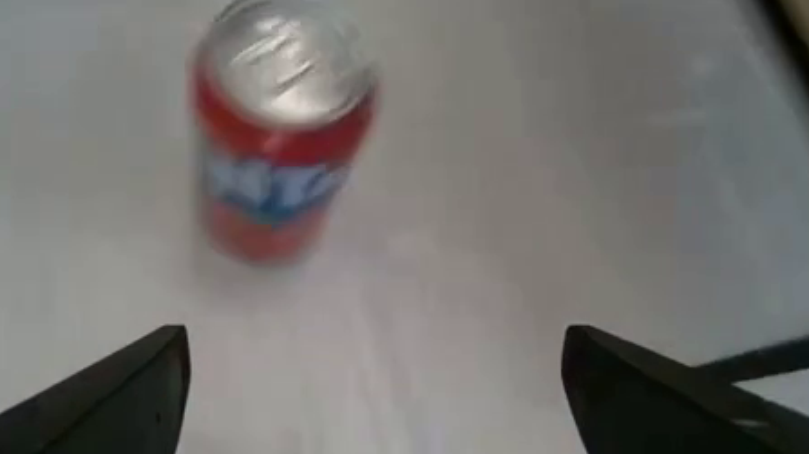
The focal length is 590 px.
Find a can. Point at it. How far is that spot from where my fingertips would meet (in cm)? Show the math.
Where the fingertips would meet: at (392, 360), depth ≈ 10.9 cm
Can: at (277, 122), depth ≈ 18.4 cm
Ahead = object depth - fingertip depth = 18.4 - 10.9 = 7.5 cm
Right of the fingertips ≈ -2.8 cm
Down from the fingertips ≈ -6.1 cm
Straight-line distance = sqrt(ahead^2 + right^2 + down^2) = sqrt(7.5^2 + (-2.8)^2 + (-6.1)^2) = 10.1 cm
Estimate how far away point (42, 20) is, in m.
0.31
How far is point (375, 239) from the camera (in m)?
0.31
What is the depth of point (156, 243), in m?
0.29
